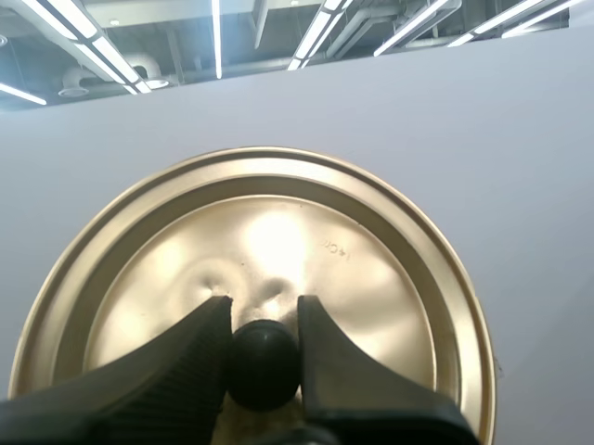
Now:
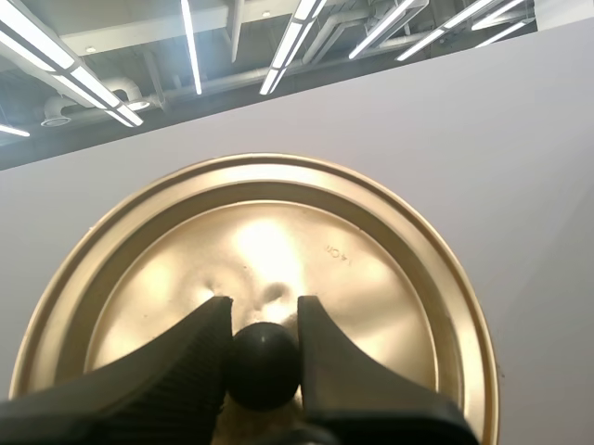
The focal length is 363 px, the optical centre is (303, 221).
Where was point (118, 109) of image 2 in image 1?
[136, 85]
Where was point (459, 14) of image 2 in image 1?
[490, 20]
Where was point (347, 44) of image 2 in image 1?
[373, 41]
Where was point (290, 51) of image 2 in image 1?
[315, 41]
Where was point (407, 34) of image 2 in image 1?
[435, 37]
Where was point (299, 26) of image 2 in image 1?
[328, 16]
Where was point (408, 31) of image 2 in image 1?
[436, 34]
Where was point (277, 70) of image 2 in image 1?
[299, 61]
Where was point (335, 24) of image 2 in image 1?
[363, 19]
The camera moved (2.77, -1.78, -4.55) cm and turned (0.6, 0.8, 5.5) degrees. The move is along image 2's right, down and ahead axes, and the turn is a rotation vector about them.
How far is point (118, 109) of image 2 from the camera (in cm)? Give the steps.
Match in image 1: (136, 85)
Lens distortion: small
With the camera's turn undone = (136, 85) rotated by (-0.6, -0.8, -5.5) degrees = (118, 105)
Parallax in y = 105 − 109 = -4 px, too small to triangulate
Estimated depth ≈ 351.1 cm
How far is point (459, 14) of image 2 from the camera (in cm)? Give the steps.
Match in image 1: (490, 20)
Lens distortion: small
With the camera's turn undone = (490, 20) rotated by (-0.6, -0.8, -5.5) degrees = (463, 10)
Parallax in x = 463 − 459 = 4 px, too small to triangulate
Estimated depth ≈ 387.6 cm
